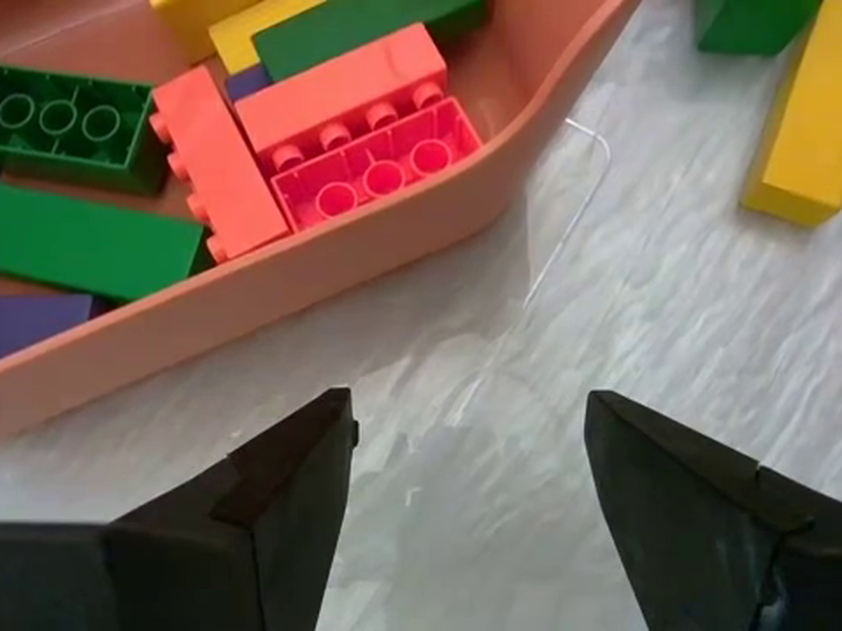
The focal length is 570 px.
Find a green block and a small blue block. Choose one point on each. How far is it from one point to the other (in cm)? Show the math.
Green block: at (106, 251), depth ≈ 18.1 cm
Small blue block: at (249, 79), depth ≈ 18.3 cm
Offset across the image ≈ 7.2 cm
Depth offset = 18.3 - 18.1 = 0.2 cm
Straight-line distance = √(offset across the image² + depth offset²) = √(7.2² + 0.2²) = 7.2 cm
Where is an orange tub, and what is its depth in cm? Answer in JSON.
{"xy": [523, 67], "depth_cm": 18.7}
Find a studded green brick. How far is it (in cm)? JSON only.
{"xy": [744, 27], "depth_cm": 19.3}
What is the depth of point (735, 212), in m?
0.19
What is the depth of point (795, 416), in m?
0.17
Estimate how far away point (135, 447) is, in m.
0.18
